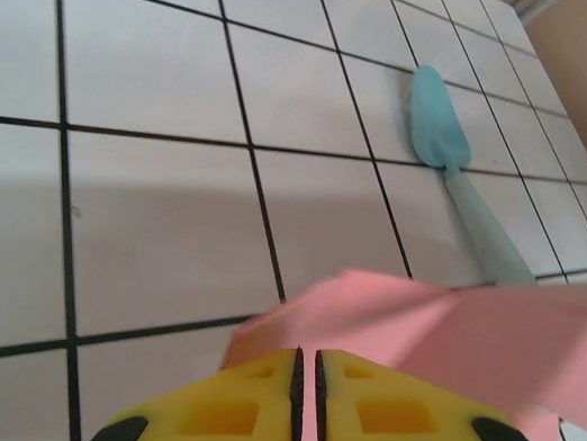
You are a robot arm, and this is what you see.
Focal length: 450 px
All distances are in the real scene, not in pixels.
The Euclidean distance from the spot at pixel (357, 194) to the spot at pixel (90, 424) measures 19.8 centimeters.
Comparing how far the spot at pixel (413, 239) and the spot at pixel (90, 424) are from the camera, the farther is the spot at pixel (413, 239).
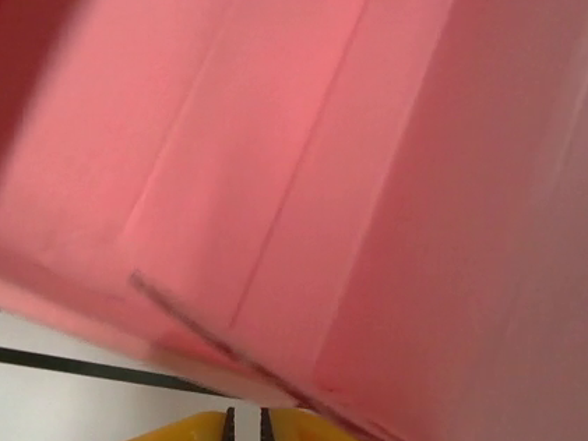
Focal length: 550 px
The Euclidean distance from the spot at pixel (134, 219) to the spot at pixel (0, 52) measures 5.5 centimeters.
